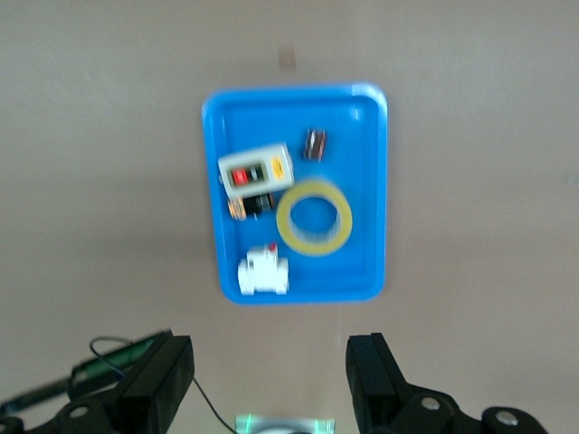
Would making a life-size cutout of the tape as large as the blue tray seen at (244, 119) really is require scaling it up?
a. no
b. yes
b
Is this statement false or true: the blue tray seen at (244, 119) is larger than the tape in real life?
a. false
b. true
b
